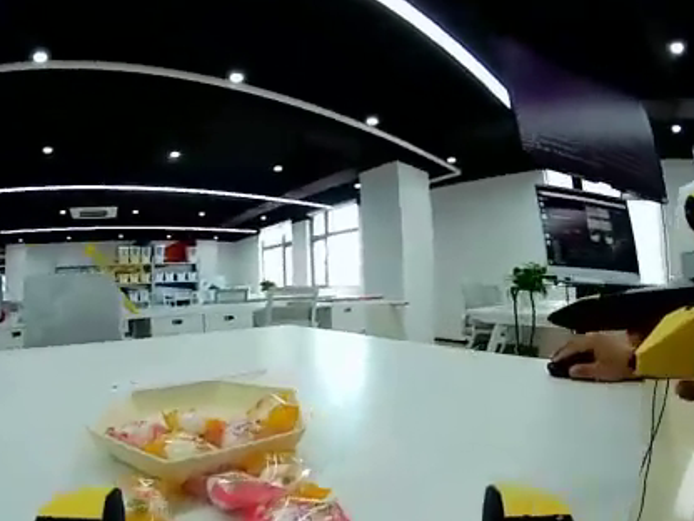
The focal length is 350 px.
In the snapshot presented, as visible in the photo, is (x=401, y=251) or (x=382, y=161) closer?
(x=401, y=251)

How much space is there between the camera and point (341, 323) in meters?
3.27

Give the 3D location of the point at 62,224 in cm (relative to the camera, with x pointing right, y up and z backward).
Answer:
(-480.6, 86.2, -462.2)

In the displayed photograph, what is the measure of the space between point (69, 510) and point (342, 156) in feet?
16.16

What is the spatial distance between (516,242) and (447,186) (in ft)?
4.82

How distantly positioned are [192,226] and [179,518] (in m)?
5.88

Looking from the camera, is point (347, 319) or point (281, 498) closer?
point (281, 498)

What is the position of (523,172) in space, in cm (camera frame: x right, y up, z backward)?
(247.7, 130.5, -443.6)

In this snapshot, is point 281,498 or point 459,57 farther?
point 459,57

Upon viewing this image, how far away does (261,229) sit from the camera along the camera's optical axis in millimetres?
5654

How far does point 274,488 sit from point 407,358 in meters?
0.55

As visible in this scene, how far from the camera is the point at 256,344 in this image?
866 millimetres

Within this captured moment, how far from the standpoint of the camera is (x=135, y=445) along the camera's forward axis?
0.704 ft

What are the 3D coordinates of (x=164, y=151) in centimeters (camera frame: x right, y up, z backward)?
(-229.7, 151.8, -401.4)

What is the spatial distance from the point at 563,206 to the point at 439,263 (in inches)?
180.45

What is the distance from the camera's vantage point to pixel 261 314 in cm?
278.2

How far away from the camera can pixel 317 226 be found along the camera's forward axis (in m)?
5.67

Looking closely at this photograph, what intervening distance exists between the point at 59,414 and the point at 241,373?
1.053 feet

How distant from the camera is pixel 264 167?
16.237 ft

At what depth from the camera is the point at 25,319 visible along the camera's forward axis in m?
0.97

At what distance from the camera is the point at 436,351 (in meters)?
0.76

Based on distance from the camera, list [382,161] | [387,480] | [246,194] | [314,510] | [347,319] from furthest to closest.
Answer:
[246,194], [382,161], [347,319], [387,480], [314,510]

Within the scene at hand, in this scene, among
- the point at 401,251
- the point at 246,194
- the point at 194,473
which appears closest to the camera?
the point at 194,473
